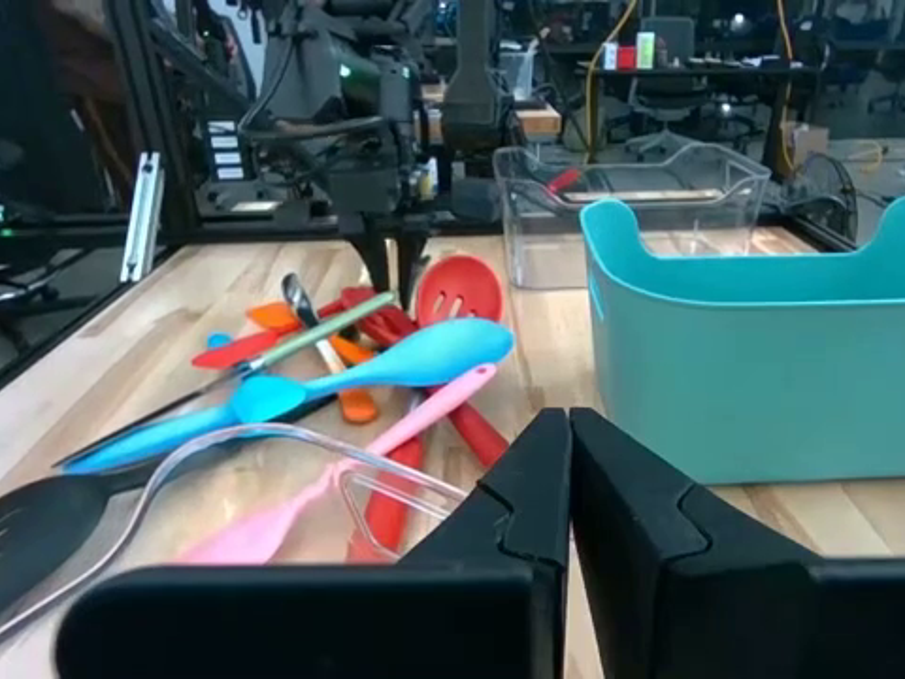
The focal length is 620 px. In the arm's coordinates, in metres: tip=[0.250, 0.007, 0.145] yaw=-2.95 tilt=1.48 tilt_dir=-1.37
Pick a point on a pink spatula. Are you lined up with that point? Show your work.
Pink spatula: at (246, 546)
Going straight down, the gripper lands: below the image
Error right in the image ≈ -0.149 m
Error up in the image ≈ 0.129 m
Image right, in the arm's axes = (cos(yaw), sin(yaw)) = (cos(-2.95), sin(-2.95)) = (-0.982, -0.190)
Image up, in the arm's axes = (-sin(yaw), cos(yaw)) = (0.190, -0.982)
Move = error right × image right + error up × image up = -0.149 × (-0.982, -0.190) + 0.129 × (0.190, -0.982) = (0.171, -0.098) m
New position = tip + move = (0.250, 0.007) + (0.171, -0.098) = (0.421, -0.091) m
Length of the move = √(0.171² + (-0.098)²) = 0.197 m
Lined up (within 0.02 m)? 0.197 ≥ 0.02, so no
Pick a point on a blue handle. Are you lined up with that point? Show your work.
Blue handle: at (149, 442)
Going straight down, the gripper lands: below the image
Error right in the image ≈ -0.227 m
Error up in the image ≈ 0.194 m
Image right, in the arm's axes = (cos(yaw), sin(yaw)) = (cos(-2.95), sin(-2.95)) = (-0.982, -0.190)
Image up, in the arm's axes = (-sin(yaw), cos(yaw)) = (0.190, -0.982)
Move = error right × image right + error up × image up = -0.227 × (-0.982, -0.190) + 0.194 × (0.190, -0.982) = (0.260, -0.147) m
New position = tip + move = (0.250, 0.007) + (0.260, -0.147) = (0.510, -0.140) m
Length of the move = √(0.260² + (-0.147)²) = 0.299 m
Lined up (within 0.02 m)? 0.299 ≥ 0.02, so no
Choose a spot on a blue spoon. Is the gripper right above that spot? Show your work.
Blue spoon: at (455, 346)
Going straight down, the gripper lands: below the image
Error right in the image ≈ -0.059 m
Error up in the image ≈ 0.265 m
Image right, in the arm's axes = (cos(yaw), sin(yaw)) = (cos(-2.95), sin(-2.95)) = (-0.982, -0.190)
Image up, in the arm's axes = (-sin(yaw), cos(yaw)) = (0.190, -0.982)
Move = error right × image right + error up × image up = -0.059 × (-0.982, -0.190) + 0.265 × (0.190, -0.982) = (0.108, -0.249) m
New position = tip + move = (0.250, 0.007) + (0.108, -0.249) = (0.358, -0.242) m
Length of the move = √(0.108² + (-0.249)²) = 0.271 m
Lined up (within 0.02 m)? 0.271 ≥ 0.02, so no
